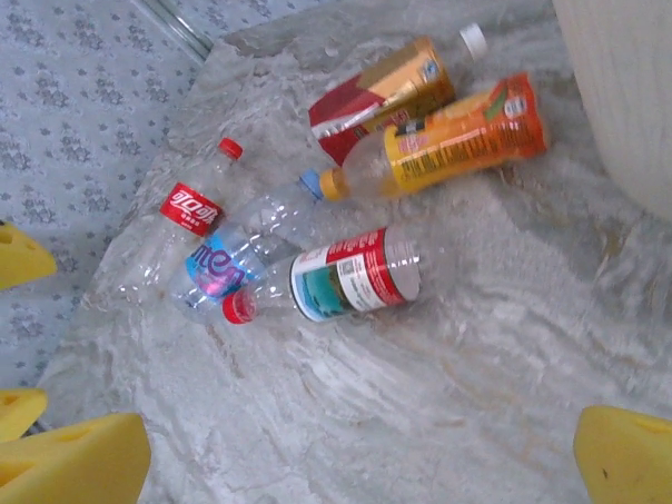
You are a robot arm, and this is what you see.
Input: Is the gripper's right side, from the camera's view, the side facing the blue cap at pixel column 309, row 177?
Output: No
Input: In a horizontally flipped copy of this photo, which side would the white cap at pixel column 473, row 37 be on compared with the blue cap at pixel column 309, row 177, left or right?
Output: Left
